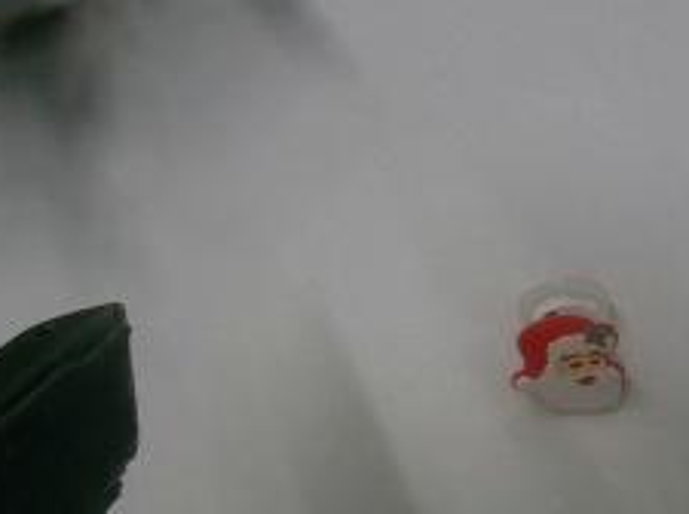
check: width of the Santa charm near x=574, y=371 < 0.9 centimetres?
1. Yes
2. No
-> 2
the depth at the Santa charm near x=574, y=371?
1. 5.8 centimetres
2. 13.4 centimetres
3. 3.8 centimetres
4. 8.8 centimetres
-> 2
